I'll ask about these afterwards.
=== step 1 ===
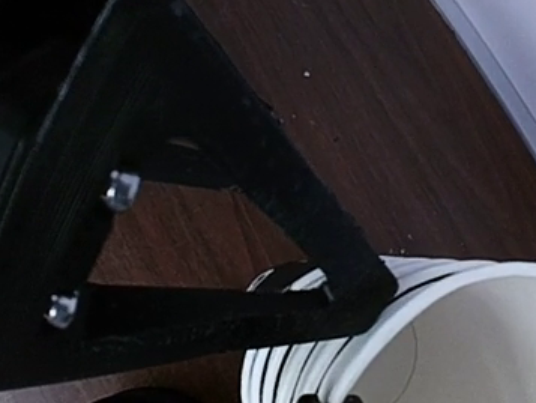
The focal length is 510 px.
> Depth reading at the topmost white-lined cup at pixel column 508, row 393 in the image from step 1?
roughly 13.3 centimetres
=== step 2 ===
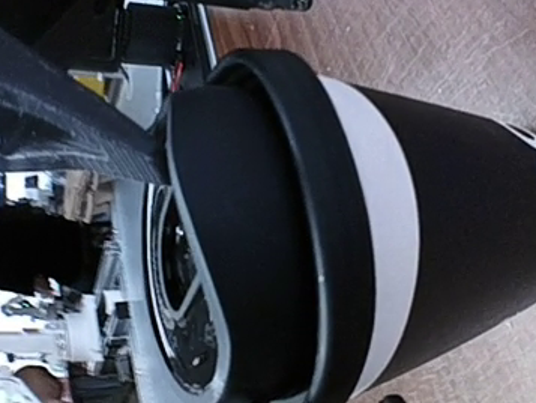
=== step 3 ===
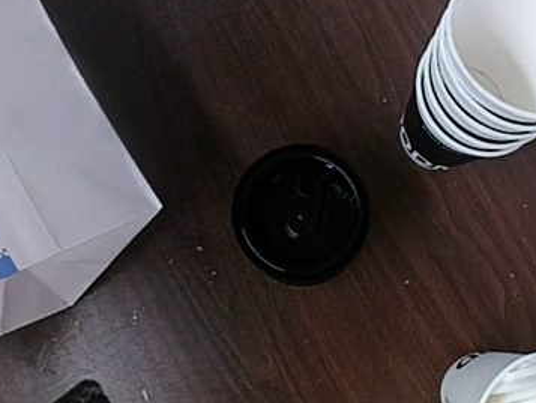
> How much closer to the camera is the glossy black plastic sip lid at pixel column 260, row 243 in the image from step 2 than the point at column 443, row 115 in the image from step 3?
18.7 centimetres
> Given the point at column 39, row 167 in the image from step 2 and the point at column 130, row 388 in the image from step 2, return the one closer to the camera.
the point at column 39, row 167 in the image from step 2
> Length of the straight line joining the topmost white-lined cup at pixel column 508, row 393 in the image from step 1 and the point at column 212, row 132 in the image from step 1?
roughly 12.3 centimetres
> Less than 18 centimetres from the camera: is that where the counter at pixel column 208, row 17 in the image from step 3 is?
no
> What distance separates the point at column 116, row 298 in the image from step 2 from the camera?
roughly 87.1 centimetres
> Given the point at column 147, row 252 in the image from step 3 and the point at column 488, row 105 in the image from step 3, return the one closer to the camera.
the point at column 488, row 105 in the image from step 3
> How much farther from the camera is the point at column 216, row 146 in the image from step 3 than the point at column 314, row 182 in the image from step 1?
32.7 centimetres
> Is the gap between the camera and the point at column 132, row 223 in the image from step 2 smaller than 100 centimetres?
yes
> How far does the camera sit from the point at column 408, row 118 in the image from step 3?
roughly 34.9 centimetres
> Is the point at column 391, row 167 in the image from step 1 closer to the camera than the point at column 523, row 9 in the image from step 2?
no
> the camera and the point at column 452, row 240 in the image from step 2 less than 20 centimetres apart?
yes
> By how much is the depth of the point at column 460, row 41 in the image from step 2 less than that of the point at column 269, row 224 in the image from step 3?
14.9 centimetres
